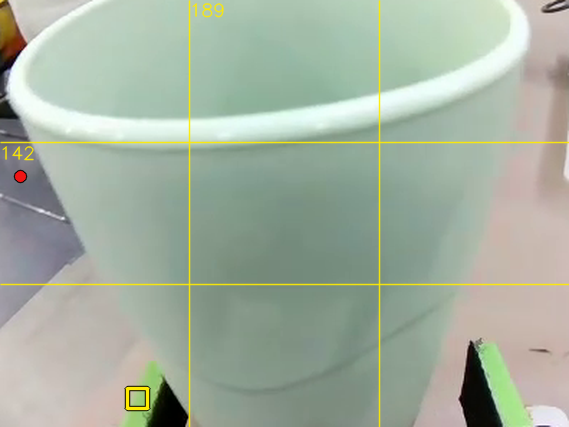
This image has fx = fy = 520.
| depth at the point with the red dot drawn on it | 2.1 metres. |
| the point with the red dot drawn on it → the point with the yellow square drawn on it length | 2.3 metres. |
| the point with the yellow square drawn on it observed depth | 0.1 metres. |
